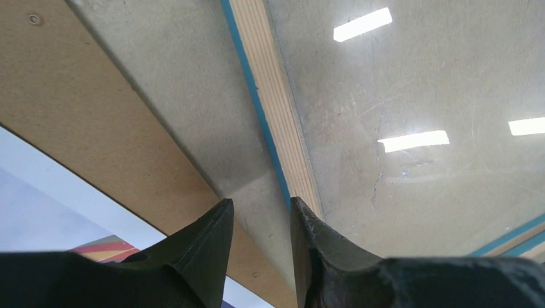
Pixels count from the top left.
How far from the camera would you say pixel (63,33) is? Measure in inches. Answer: Depth: 4.6 inches.
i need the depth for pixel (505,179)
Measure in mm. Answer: That's 249 millimeters.
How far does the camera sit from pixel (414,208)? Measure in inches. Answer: The camera is 8.8 inches from pixel (414,208).
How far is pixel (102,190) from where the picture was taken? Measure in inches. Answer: About 5.6 inches.
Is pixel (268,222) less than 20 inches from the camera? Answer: yep
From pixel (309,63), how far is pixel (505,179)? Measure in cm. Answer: About 22.4 centimeters, straight-line.
